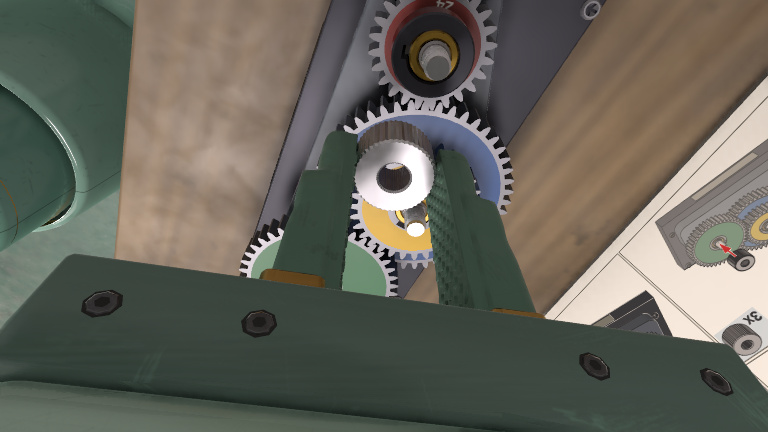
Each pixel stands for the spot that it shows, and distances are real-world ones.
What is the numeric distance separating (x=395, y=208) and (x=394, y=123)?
0.029 meters

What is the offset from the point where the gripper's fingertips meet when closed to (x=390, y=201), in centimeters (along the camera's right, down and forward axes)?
(-0.1, 1.3, -0.4)

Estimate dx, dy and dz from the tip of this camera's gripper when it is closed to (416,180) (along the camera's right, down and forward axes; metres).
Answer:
(0.008, 0.006, -0.009)

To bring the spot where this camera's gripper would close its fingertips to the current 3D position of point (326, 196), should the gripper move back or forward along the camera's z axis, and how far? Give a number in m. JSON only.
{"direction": "back", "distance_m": 0.043}

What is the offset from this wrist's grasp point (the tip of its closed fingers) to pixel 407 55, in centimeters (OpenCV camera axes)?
(0.6, -4.8, 2.1)

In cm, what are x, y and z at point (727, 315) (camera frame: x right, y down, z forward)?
(19.4, 5.6, 23.8)

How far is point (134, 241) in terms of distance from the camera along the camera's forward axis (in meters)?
0.300

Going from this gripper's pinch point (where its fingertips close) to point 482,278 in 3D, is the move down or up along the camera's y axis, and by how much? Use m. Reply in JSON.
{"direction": "down", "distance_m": 0.032}

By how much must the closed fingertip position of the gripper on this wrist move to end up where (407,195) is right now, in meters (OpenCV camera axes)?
(0.005, 0.011, -0.006)

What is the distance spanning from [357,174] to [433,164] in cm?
2.5

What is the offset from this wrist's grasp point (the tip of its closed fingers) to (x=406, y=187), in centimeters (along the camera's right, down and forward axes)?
(0.4, 0.8, -0.7)

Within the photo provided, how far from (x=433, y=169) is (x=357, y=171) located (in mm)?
25

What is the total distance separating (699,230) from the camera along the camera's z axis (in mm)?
248

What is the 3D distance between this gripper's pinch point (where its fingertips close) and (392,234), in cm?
6.7

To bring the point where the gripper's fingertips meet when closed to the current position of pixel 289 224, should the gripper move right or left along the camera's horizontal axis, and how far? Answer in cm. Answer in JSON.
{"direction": "left", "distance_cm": 2.5}

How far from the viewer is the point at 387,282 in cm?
23.3

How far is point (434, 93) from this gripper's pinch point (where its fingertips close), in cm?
4.0

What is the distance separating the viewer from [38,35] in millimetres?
627

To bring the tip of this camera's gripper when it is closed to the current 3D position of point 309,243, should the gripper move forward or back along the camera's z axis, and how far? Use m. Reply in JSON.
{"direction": "back", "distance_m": 0.059}

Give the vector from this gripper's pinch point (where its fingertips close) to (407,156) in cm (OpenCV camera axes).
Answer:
(0.4, -0.1, -1.4)
